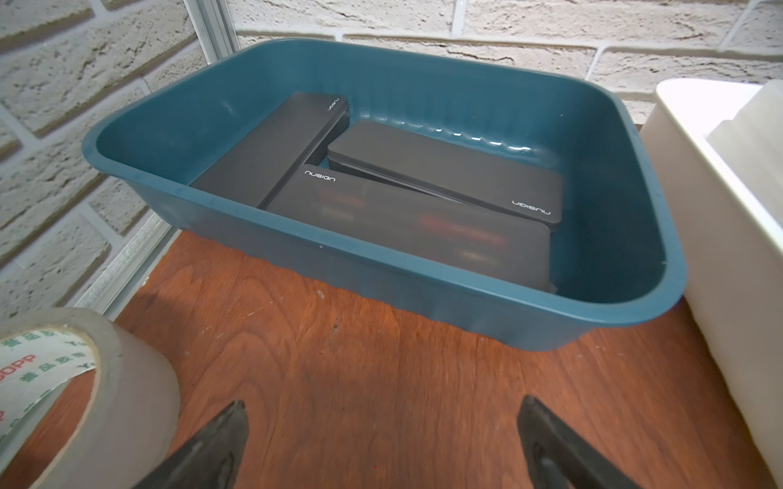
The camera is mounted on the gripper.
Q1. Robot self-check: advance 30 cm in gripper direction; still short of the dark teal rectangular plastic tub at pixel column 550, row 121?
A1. no

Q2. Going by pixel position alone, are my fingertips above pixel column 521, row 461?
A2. Yes.

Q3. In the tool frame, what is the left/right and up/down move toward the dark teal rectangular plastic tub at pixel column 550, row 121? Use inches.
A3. The in-plane displacement from the gripper axis to the dark teal rectangular plastic tub at pixel column 550, row 121 amounts to 6.4 in right and 2.9 in up.

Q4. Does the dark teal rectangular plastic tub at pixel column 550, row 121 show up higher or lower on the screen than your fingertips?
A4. In the image, the dark teal rectangular plastic tub at pixel column 550, row 121 appears higher than the fingertips.

